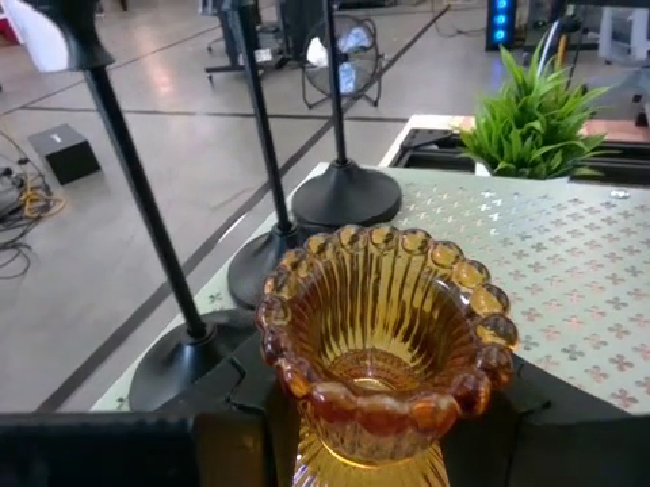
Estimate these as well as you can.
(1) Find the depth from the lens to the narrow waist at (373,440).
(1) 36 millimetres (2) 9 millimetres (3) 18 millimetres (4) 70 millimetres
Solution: (4) 70 millimetres
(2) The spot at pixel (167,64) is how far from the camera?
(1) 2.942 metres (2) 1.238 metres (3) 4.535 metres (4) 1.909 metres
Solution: (3) 4.535 metres
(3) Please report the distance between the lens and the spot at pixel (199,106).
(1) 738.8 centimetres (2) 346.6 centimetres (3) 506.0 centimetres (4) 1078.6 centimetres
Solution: (2) 346.6 centimetres
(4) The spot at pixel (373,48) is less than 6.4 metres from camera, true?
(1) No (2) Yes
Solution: (2) Yes
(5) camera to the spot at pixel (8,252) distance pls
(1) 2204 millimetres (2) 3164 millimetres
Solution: (1) 2204 millimetres
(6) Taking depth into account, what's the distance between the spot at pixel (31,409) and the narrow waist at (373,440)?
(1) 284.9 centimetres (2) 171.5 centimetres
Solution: (2) 171.5 centimetres
